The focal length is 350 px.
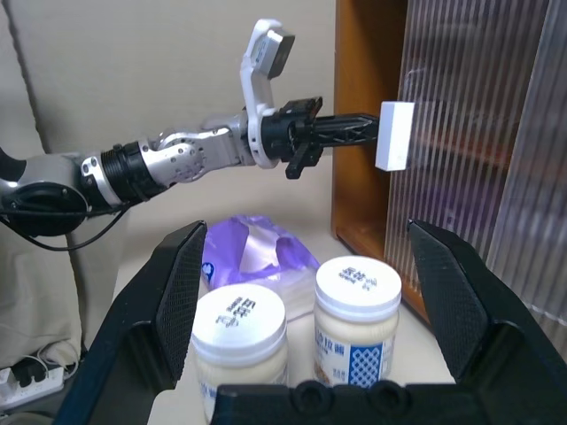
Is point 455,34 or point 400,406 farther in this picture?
point 455,34

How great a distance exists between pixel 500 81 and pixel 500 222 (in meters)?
0.087

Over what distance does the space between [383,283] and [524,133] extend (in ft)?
0.388

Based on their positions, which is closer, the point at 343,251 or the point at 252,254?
the point at 252,254

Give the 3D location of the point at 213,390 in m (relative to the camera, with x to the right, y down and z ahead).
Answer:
(-0.036, 0.098, 0.191)

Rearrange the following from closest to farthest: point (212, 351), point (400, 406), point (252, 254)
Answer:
point (400, 406), point (212, 351), point (252, 254)

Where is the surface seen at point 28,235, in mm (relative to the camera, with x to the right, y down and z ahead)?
(-241, 22, 336)

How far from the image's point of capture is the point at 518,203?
212 mm

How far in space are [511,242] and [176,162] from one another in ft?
0.957

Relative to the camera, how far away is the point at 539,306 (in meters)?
0.219

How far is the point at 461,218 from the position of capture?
25.7 cm

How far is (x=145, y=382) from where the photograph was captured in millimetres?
72

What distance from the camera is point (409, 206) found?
1.011ft

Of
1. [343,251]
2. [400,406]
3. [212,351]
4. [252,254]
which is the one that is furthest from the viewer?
[343,251]

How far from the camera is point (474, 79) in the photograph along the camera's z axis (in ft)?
0.736

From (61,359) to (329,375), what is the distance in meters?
1.159

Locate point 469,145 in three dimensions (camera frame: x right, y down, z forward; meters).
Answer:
(0.129, -0.045, 0.238)

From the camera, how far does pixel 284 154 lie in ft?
1.135

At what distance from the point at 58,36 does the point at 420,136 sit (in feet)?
3.075

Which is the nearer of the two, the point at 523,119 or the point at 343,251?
the point at 523,119

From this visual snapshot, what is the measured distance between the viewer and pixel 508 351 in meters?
0.067

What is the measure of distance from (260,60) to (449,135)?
172 mm

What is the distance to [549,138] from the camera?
186mm
